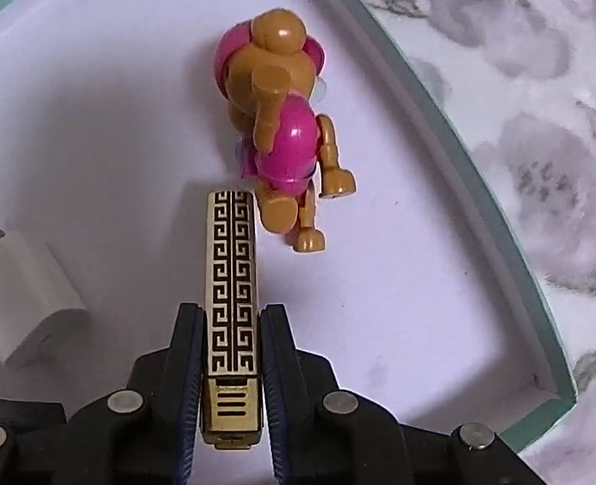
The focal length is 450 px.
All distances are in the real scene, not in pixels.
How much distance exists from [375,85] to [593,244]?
10.6 cm

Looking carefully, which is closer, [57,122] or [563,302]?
[563,302]

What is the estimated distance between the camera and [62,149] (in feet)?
0.59

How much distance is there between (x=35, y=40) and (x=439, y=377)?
0.25 metres

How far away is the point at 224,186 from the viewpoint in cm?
16.5

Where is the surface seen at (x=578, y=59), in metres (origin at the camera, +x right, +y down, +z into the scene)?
(0.125, -0.073, 0.155)

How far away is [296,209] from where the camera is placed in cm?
13.0

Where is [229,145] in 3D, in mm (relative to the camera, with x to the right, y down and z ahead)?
(-26, -37, 167)

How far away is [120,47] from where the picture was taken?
7.17 inches

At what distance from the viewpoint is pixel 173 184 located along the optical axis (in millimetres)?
168

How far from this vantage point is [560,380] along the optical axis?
0.12m

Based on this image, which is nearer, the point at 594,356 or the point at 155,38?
the point at 594,356

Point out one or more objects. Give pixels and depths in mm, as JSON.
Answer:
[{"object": "white plug adapter", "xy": [30, 305], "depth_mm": 142}]

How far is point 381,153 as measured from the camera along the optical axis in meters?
0.16

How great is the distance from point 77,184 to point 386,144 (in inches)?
5.06

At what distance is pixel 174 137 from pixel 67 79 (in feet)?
0.23

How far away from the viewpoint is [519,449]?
0.371 feet

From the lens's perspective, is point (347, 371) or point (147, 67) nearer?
point (347, 371)
